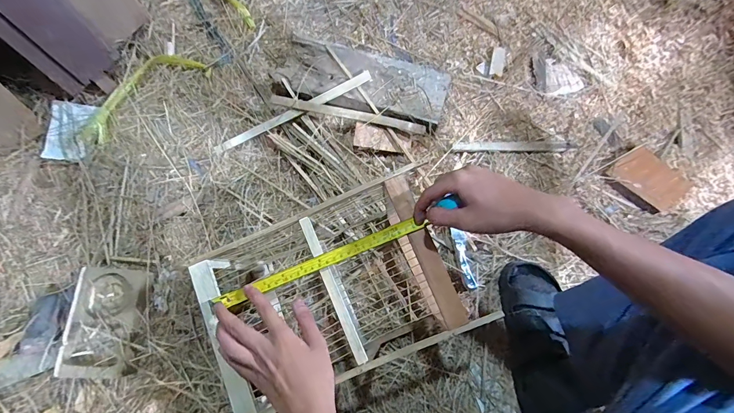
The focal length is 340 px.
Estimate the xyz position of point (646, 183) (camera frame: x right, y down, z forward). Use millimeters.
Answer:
(543, -46, 668)

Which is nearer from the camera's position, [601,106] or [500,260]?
[500,260]

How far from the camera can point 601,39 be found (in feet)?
2.553

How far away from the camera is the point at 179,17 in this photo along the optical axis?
0.799 metres

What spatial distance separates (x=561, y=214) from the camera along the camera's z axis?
0.325m

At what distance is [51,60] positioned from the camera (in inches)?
26.73

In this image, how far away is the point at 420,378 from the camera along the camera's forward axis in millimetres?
601

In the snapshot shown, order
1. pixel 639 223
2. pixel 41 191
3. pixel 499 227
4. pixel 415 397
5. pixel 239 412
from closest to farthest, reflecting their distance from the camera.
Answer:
pixel 499 227 → pixel 239 412 → pixel 415 397 → pixel 639 223 → pixel 41 191

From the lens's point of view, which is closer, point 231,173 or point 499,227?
point 499,227

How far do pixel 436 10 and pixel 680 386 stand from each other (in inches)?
31.89

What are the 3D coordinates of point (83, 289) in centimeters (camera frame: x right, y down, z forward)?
(-52.1, 15.3, 63.0)

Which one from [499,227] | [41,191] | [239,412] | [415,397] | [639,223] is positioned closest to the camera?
[499,227]

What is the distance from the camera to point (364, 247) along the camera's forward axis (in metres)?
0.440

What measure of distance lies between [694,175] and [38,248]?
135.4 centimetres

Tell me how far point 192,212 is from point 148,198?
0.105 meters

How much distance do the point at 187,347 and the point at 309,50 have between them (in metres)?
0.654

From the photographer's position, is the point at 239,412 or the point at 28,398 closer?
the point at 239,412

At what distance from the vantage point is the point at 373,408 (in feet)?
1.990

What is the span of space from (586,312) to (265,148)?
2.117ft

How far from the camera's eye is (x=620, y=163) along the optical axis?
2.267ft

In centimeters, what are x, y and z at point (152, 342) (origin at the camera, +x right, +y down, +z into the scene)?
(-38.7, 24.5, 61.8)

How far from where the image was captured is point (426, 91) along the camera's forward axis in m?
0.723

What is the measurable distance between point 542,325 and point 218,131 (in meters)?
0.738
